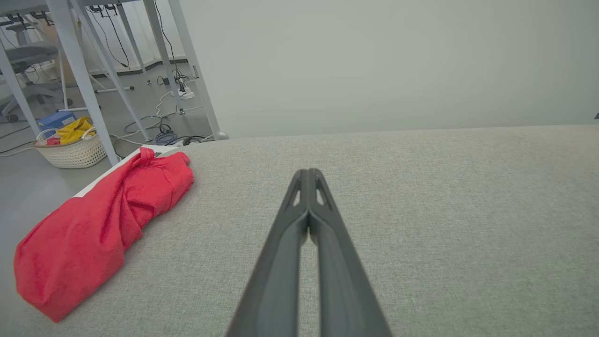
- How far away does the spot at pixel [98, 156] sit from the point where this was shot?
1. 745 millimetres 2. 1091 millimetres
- 2
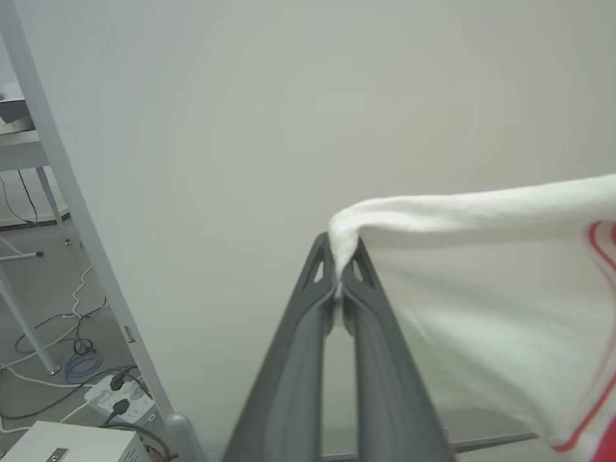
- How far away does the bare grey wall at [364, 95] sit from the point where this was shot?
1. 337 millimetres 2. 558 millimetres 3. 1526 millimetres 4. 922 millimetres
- 1
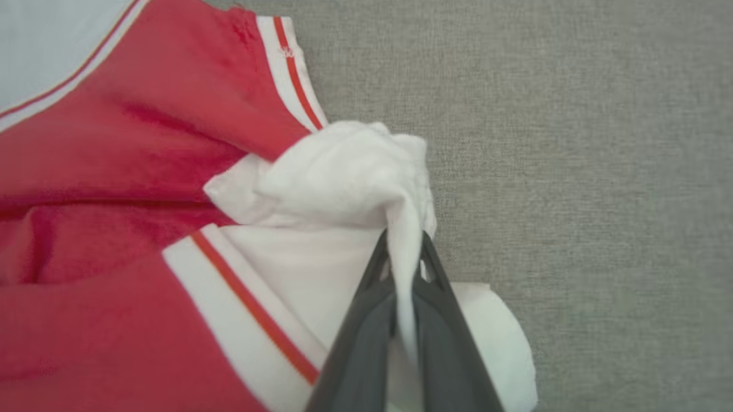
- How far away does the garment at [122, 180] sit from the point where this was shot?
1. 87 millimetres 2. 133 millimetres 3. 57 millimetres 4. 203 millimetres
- 2
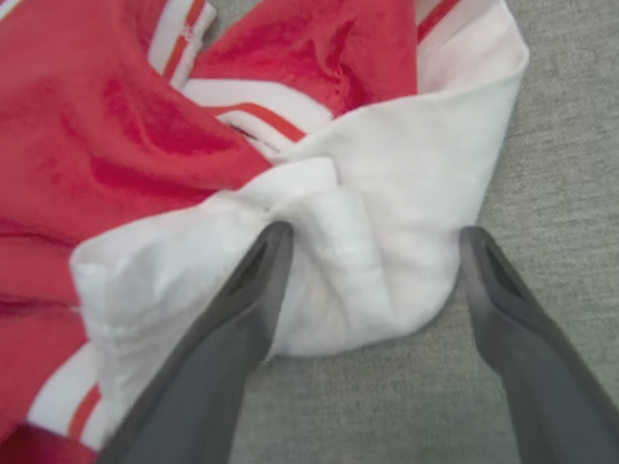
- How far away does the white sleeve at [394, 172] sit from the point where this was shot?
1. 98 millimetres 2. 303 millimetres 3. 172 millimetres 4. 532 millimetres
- 1
